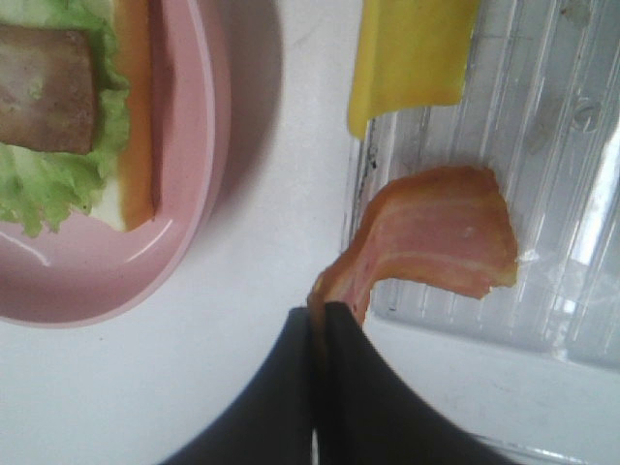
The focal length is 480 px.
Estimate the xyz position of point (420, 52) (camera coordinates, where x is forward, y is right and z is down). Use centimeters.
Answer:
(13.9, 3.2, -4.6)

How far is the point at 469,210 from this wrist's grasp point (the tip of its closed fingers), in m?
0.080

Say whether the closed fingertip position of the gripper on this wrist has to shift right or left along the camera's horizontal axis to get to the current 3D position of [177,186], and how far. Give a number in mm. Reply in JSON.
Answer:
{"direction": "left", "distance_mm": 54}

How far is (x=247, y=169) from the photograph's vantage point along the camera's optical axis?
19.6 centimetres

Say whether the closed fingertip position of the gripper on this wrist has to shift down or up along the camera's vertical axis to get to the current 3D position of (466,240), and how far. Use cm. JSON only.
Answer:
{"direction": "up", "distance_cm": 2.2}

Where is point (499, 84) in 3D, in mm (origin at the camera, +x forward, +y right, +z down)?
(161, 62, -43)

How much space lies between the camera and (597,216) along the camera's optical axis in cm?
16.7

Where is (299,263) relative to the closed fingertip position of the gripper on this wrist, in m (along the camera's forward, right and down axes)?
(0.084, -0.005, -0.011)

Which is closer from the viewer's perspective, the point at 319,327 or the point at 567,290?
the point at 319,327

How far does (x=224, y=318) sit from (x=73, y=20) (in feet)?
0.441

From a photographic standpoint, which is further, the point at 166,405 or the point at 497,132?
the point at 166,405

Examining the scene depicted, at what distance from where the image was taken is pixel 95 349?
25.4 cm

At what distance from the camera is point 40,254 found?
23.1 cm

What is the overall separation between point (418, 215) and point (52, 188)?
14.0 centimetres

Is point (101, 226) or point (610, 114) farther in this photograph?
point (101, 226)

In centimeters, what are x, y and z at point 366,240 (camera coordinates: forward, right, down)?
(14.0, 1.6, 0.7)

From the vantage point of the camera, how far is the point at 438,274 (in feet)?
0.576

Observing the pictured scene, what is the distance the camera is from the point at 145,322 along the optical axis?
0.783 feet

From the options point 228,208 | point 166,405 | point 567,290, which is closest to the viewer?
point 567,290

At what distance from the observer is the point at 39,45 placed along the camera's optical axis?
0.541ft

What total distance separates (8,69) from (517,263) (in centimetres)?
19.5

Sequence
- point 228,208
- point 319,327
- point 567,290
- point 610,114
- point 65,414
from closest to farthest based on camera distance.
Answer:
point 319,327, point 610,114, point 567,290, point 228,208, point 65,414

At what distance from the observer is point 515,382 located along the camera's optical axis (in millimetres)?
197

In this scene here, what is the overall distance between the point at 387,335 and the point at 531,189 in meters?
0.083

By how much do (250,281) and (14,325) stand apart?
146 millimetres

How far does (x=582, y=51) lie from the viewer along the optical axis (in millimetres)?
151

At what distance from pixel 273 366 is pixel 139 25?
130 mm
